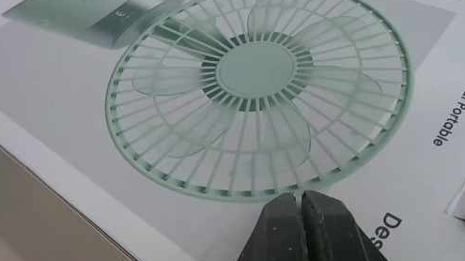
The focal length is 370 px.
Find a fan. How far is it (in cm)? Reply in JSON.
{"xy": [263, 92], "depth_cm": 13.4}
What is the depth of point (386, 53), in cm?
13.8
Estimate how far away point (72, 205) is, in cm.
11.5
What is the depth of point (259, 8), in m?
0.159
